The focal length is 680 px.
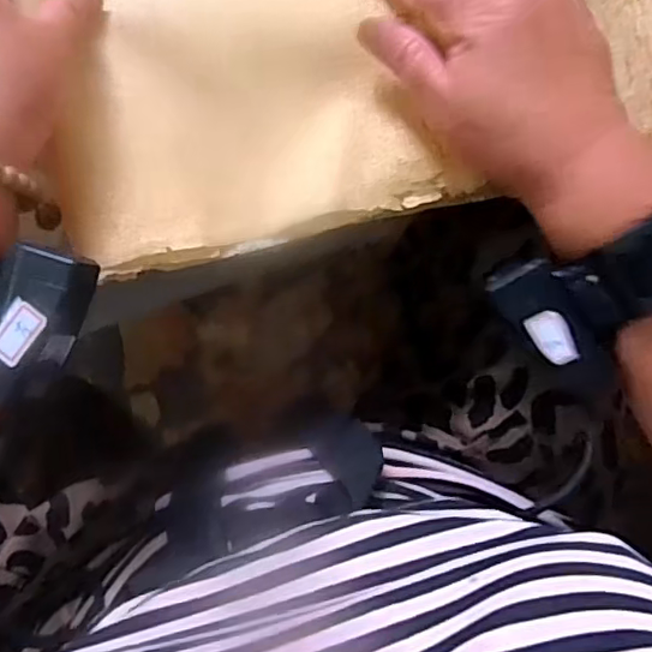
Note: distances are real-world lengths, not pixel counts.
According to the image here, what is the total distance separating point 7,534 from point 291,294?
494 mm

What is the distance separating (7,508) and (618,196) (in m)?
0.394

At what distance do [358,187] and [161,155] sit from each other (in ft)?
0.345

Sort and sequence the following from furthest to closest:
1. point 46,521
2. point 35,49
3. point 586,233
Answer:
1. point 46,521
2. point 586,233
3. point 35,49

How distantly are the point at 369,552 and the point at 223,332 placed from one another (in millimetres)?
587

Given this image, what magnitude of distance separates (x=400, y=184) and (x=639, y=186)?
4.39 inches

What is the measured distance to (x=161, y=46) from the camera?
0.352 metres

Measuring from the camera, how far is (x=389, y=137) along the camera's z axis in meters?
0.355

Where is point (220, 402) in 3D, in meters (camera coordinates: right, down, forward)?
(-0.137, 0.097, 0.867)

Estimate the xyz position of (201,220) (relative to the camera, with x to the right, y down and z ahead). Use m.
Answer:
(-0.065, -0.055, 0.345)

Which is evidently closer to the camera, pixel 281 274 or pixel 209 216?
pixel 209 216

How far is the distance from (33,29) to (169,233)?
0.112 meters

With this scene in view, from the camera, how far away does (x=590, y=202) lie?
1.001ft

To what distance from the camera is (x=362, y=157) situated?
13.94 inches

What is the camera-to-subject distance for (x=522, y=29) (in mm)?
315

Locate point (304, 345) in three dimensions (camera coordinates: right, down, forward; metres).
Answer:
(-0.029, 0.023, 0.870)

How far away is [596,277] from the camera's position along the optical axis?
1.073 ft

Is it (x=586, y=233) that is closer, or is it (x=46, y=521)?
(x=586, y=233)

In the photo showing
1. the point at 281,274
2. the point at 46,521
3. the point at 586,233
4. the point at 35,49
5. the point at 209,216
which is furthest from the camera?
the point at 281,274

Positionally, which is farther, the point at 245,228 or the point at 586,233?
the point at 245,228

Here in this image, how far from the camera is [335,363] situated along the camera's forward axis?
87.4cm

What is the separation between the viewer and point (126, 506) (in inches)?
15.95

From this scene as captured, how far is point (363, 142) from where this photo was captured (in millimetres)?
356
